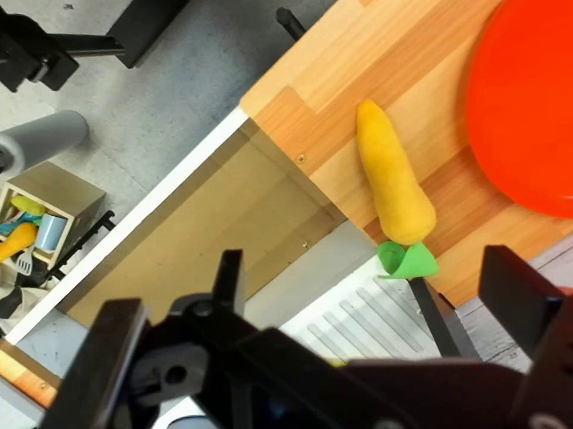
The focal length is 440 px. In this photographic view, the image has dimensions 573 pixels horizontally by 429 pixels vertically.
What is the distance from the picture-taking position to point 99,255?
0.403 m

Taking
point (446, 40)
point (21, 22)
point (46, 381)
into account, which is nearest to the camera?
point (21, 22)

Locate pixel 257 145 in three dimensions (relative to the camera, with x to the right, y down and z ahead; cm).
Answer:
(-2.8, -6.6, 41.9)

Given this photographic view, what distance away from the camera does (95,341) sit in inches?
3.91

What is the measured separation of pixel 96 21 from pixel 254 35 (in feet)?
1.009

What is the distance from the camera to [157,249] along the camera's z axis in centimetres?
46.6

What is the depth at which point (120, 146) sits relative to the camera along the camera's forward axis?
97.2cm

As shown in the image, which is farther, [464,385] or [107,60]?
[107,60]

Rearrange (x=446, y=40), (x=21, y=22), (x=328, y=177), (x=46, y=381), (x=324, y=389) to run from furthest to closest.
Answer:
(x=46, y=381), (x=328, y=177), (x=446, y=40), (x=21, y=22), (x=324, y=389)

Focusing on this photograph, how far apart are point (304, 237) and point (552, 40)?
277mm

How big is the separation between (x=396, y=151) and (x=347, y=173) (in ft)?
0.151

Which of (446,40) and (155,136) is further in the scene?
(155,136)

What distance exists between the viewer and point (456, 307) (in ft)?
1.208

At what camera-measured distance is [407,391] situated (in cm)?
8.6

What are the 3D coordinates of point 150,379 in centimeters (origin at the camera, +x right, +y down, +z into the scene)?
(-3.4, 4.2, 11.1)

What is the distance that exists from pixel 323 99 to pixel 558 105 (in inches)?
6.26

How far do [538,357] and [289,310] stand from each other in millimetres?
325

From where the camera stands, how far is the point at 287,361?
87 mm

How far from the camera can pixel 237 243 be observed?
470 mm

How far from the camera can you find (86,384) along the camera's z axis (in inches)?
3.41

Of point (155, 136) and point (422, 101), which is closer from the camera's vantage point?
point (422, 101)

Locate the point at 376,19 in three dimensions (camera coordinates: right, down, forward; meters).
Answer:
(0.060, -0.131, 0.294)

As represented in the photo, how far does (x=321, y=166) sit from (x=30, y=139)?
671 mm
